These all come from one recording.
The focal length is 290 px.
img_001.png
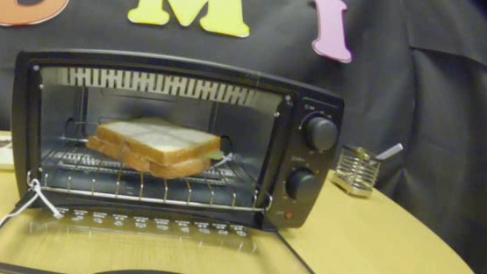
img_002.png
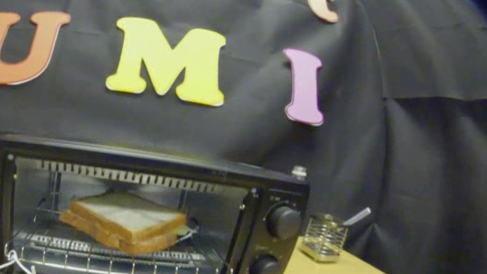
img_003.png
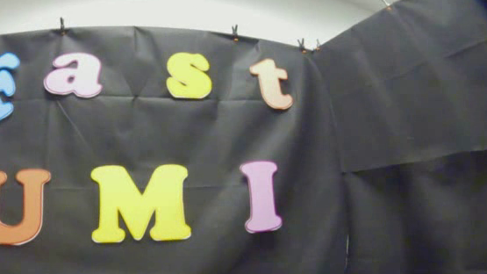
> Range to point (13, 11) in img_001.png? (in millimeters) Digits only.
533
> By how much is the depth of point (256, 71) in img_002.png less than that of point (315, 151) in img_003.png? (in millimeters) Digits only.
382
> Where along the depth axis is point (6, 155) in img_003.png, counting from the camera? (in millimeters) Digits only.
732
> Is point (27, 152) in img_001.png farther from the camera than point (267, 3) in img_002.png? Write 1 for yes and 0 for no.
0
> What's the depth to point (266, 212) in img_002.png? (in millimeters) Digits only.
289
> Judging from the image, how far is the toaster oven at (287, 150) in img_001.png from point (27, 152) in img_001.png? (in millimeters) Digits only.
260
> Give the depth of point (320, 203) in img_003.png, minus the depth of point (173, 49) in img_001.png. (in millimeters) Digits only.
494
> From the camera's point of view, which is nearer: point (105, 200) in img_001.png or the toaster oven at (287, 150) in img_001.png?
point (105, 200) in img_001.png
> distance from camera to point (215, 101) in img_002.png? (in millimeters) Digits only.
833
